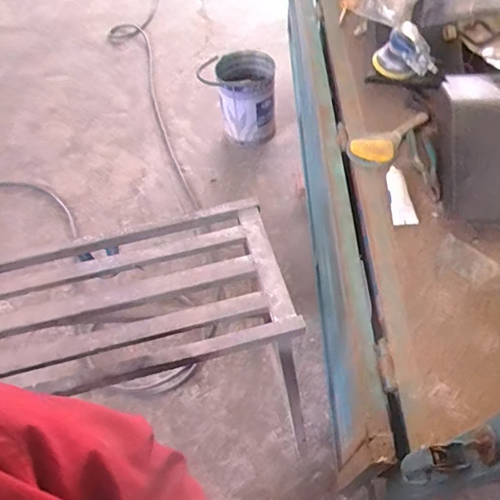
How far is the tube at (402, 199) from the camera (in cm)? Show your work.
Opposite edges: (393, 165), (406, 225)
True span ≈ 13.6 cm
Span in the image = sqrt((406 - 393)^2 + (225 - 165)^2) = 61 px
Focal length ≈ 450 px
Depth = focal length * true span / span in the image = 450 * 13.6 / 61 = 100.3 cm
